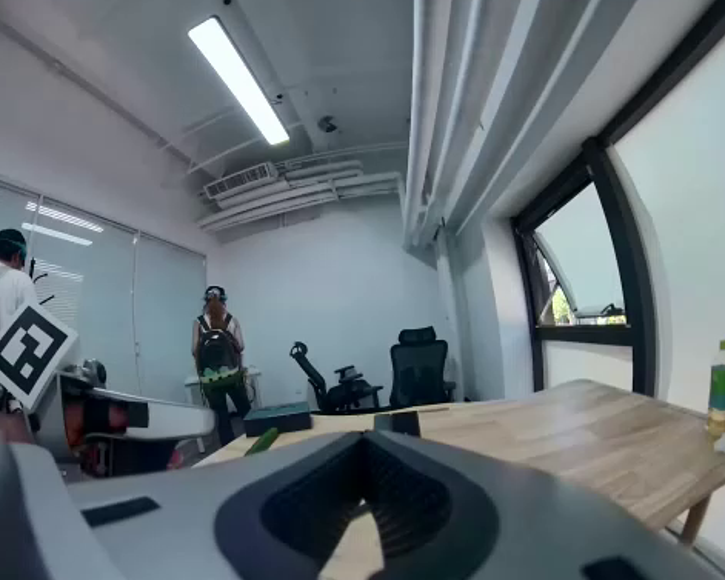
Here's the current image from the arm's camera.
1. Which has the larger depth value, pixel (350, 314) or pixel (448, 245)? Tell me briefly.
Farther: pixel (350, 314)
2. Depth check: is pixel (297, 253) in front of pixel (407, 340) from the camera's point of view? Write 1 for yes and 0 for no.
0
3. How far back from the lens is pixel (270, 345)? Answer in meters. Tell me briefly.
Somewhere near 2.77 m.
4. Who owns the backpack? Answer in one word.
Unknown
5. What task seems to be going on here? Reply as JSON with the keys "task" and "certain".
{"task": "possibly moving the gripper toward a green object at the table's edge", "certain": false}
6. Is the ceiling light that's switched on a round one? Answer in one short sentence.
No, the lit ceiling light is a long rectangle.
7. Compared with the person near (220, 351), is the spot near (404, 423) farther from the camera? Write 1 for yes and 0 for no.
0
